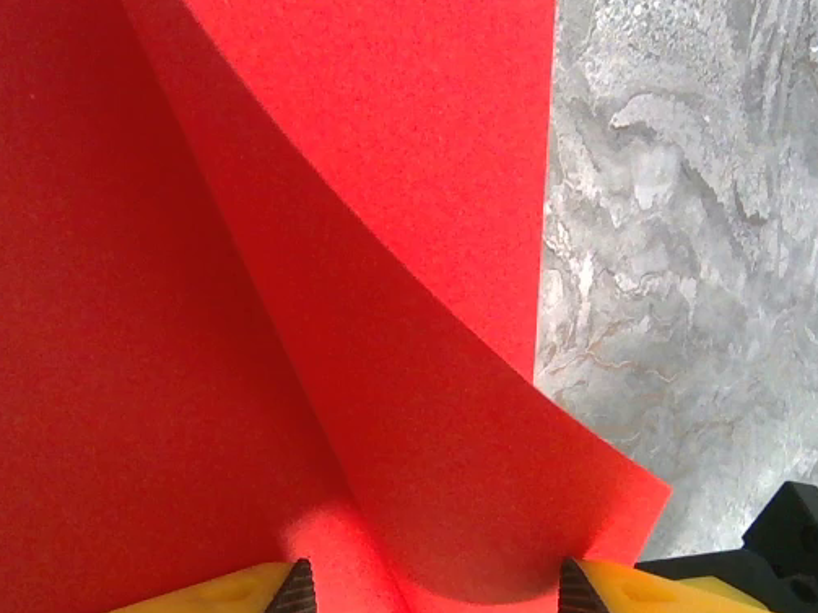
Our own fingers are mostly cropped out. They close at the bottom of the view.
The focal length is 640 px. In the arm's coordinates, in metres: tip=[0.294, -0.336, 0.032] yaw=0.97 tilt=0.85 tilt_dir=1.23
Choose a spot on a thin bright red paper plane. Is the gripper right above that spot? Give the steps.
Thin bright red paper plane: at (221, 204)
Spot straight below the gripper: (377, 563)
Error right in the image ~ -0.021 m
Error up in the image ~ 0.056 m
Image right, in the arm's axes = (cos(yaw), sin(yaw)) = (cos(0.97), sin(0.97)) = (0.565, 0.825)
Image up, in the arm's axes = (-sin(yaw), cos(yaw)) = (-0.825, 0.565)
Move = error right * image right + error up * image up = -0.021 * (0.565, 0.825) + 0.056 * (-0.825, 0.565) = (-0.058, 0.014) m
Target = tip + move = (0.294, -0.336) + (-0.058, 0.014) = (0.236, -0.322) m
Length of the move = sqrt((-0.058)**2 + 0.014**2) = 0.060 m
Lined up (within 0.02 m)? 0.060 >= 0.02, so no
